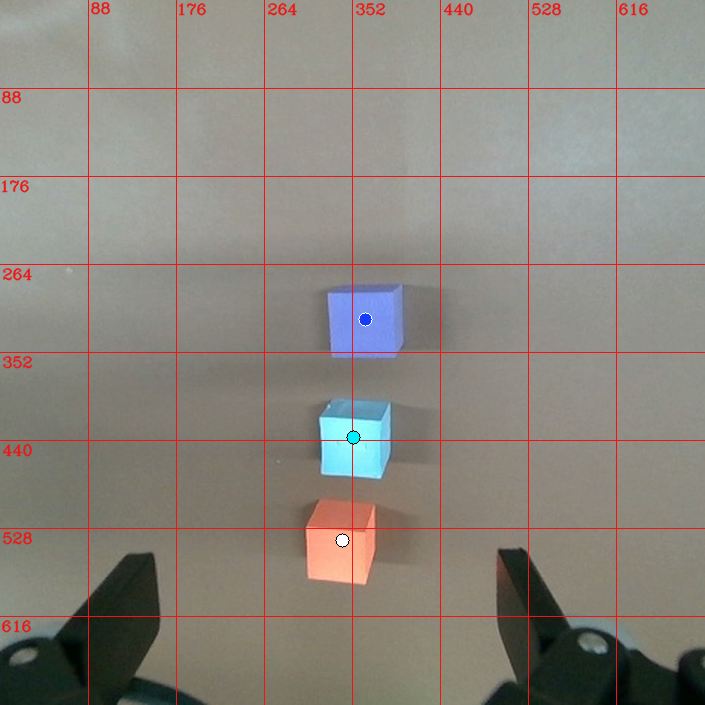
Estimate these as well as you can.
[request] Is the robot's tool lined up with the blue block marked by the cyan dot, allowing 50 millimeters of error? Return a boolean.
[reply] false
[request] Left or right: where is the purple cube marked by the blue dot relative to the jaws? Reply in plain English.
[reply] Right.
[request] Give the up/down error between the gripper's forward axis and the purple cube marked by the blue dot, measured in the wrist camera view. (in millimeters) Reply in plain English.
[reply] Just 45 millimeters up.
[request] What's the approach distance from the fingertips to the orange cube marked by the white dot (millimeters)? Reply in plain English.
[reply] It's 405 millimeters.
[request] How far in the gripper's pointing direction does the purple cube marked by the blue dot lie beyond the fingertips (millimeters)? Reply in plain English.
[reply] The purple cube marked by the blue dot: 366 millimeters.
